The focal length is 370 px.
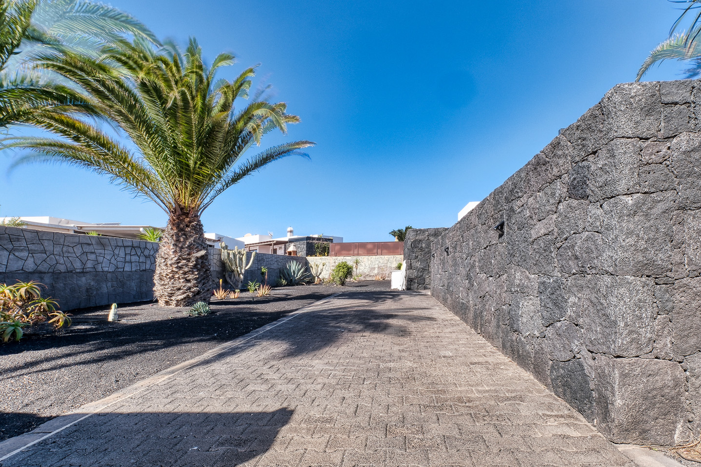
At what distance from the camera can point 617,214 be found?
2.23 m

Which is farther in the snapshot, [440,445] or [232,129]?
[232,129]

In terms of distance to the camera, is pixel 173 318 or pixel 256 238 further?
pixel 256 238

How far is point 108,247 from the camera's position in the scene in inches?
357

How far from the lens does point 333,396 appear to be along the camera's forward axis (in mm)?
3052

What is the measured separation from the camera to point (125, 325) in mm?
6224

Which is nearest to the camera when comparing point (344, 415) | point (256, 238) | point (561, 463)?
point (561, 463)

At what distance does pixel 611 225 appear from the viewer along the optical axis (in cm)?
226

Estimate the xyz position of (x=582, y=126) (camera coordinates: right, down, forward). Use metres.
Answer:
(1.66, -0.75, 2.65)

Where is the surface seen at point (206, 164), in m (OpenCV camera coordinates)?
(-2.93, -1.37, 7.85)

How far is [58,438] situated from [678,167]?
4242 millimetres

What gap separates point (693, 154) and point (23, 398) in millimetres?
5191

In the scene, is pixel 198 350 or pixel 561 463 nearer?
pixel 561 463

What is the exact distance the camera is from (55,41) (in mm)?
5017

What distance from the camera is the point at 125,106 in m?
6.86

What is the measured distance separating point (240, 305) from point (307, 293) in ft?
12.6

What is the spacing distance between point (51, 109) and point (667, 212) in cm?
756

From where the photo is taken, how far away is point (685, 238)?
84.6 inches

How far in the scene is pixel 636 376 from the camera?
2126 mm

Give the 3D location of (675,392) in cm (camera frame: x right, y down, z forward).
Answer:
(195, 96, 212)

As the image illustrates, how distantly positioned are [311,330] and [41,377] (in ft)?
11.2

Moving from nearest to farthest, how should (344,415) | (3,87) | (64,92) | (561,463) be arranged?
(561,463) → (344,415) → (3,87) → (64,92)

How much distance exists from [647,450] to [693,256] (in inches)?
46.6
